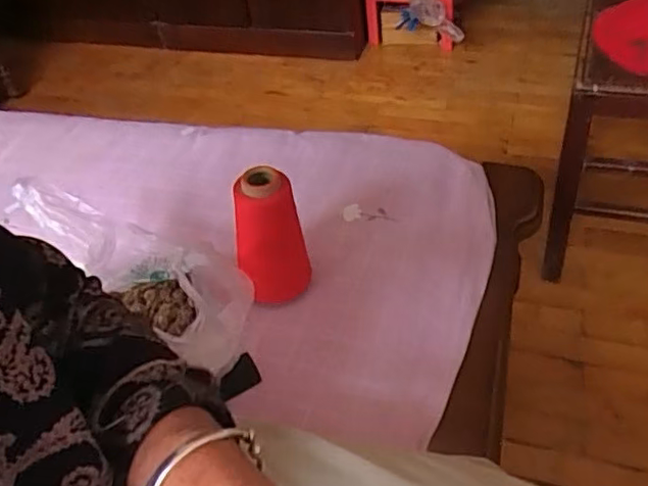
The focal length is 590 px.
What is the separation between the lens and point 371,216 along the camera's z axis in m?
0.745

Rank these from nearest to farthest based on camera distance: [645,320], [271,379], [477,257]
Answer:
[271,379]
[477,257]
[645,320]

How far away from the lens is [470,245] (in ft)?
2.379

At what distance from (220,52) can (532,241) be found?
3.810 ft

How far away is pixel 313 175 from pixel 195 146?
0.213 m

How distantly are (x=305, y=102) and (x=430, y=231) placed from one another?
102.9cm

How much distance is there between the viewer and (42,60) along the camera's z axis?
1863mm

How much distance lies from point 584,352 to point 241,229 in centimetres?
74.3

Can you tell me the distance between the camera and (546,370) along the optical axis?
3.457 feet

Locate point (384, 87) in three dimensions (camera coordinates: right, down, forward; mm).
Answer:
(174, -448, 1650)

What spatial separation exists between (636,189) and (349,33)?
102.8 centimetres

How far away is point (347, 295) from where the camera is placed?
2.185 ft

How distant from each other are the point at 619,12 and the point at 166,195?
80.0cm

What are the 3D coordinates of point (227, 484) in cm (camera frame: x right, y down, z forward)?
(-4.0, 9.9, 25.9)

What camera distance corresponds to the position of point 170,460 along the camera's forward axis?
0.912 feet

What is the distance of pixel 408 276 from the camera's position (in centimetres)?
68.7

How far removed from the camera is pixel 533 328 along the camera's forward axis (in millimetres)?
1098

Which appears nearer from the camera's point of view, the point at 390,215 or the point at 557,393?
the point at 390,215

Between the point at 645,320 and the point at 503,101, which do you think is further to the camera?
the point at 503,101

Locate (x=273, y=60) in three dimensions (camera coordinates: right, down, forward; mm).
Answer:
(-149, -561, 1771)

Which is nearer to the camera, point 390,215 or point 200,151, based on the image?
point 390,215

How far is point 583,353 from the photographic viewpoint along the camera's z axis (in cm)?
105.9

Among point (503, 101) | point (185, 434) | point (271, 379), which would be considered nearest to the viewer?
point (185, 434)
